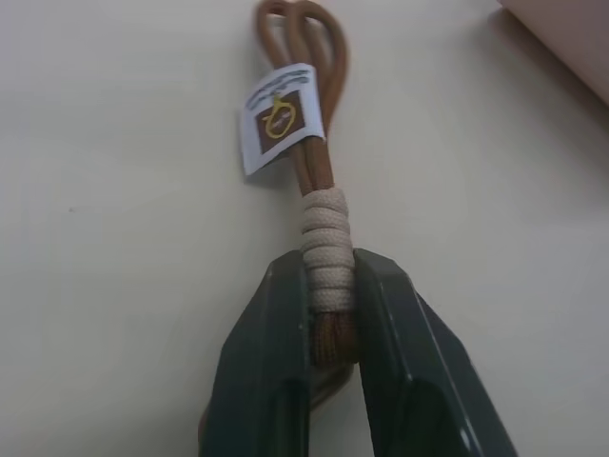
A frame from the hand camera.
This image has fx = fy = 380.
Camera-to-spot at pixel <236, 160> range, in millimeters? 126
Camera-to-spot at pixel <294, 248> range, in millimeters? 114
Camera-to-spot at pixel <378, 264> range, in millimeters? 81
Camera-to-spot at pixel <302, 273> range, in millimeters? 76
Camera-to-spot at pixel <244, 221> range, in millimeters? 117
Camera-to-spot at pixel <203, 149> range, in millimeters? 127
Checking: how far is the spot at pixel <464, 364> from my camera right now, in millimeters? 62
